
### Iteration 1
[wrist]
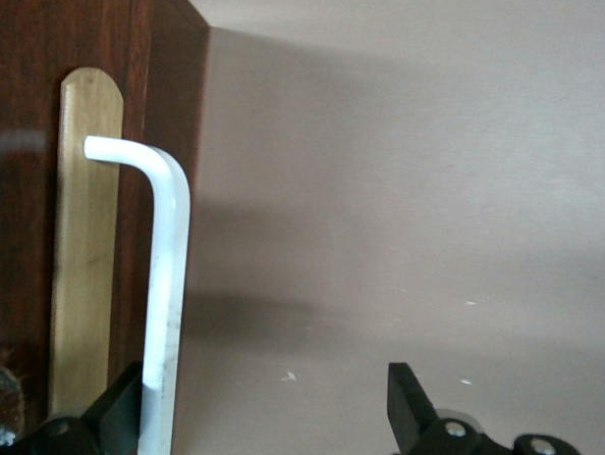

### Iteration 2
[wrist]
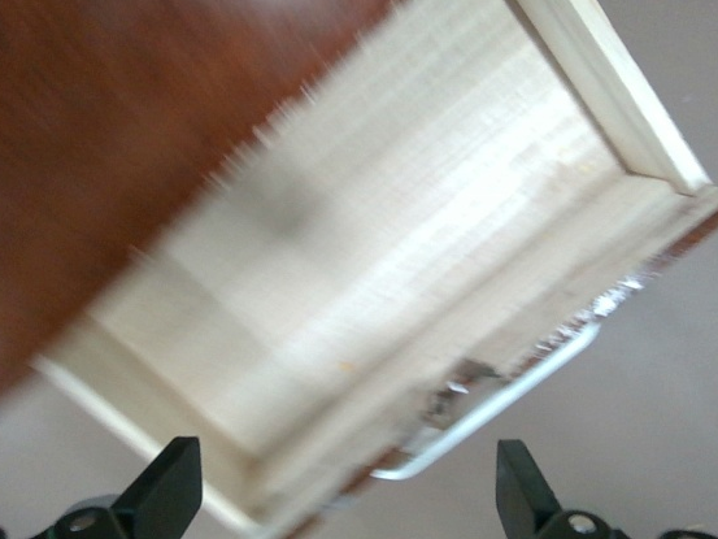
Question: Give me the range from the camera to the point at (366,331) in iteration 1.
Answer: About 10.7 inches

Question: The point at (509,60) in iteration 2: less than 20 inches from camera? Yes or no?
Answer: Yes

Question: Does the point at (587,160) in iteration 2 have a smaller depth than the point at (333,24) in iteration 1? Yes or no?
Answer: No

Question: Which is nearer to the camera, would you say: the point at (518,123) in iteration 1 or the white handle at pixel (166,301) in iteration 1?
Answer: The white handle at pixel (166,301) in iteration 1

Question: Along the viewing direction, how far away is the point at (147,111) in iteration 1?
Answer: About 7.8 inches

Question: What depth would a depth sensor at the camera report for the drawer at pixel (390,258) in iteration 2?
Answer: About 12.6 inches

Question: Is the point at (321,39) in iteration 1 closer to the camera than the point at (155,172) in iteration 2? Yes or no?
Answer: No

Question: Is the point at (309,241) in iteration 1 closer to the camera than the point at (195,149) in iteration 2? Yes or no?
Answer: No

